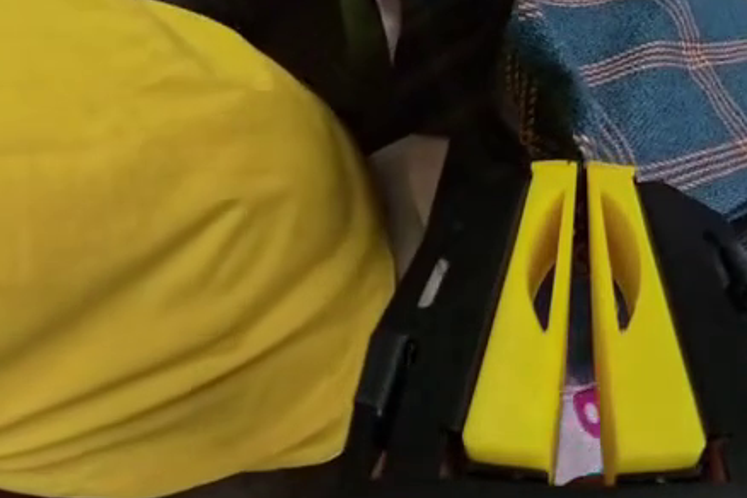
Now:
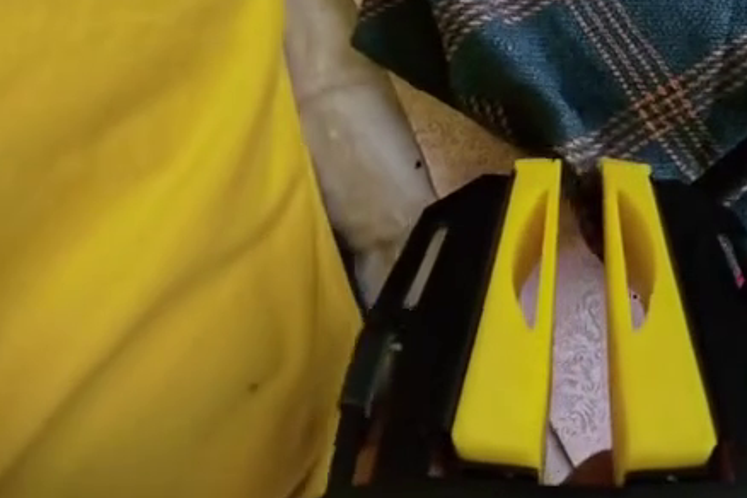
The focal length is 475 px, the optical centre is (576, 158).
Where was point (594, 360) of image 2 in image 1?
hidden
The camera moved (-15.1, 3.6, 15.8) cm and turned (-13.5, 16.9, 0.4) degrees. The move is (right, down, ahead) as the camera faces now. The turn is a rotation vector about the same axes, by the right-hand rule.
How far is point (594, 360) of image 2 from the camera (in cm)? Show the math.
Same point in image 1: hidden, so can't triangulate
Estimated depth ≈ 19.9 cm
